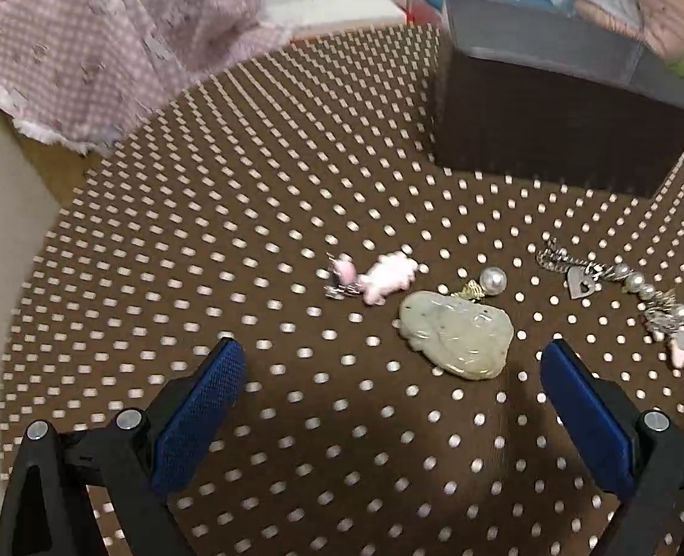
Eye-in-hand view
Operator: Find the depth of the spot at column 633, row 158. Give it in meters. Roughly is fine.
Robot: Approx. 0.14m.
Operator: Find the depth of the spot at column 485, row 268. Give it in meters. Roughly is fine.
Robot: Approx. 0.15m.
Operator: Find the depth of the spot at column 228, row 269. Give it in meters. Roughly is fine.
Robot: Approx. 0.16m.
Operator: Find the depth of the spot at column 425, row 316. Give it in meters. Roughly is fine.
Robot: Approx. 0.13m.
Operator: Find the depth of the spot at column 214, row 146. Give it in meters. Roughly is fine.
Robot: Approx. 0.20m.
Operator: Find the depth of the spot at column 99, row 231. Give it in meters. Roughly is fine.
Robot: Approx. 0.17m.
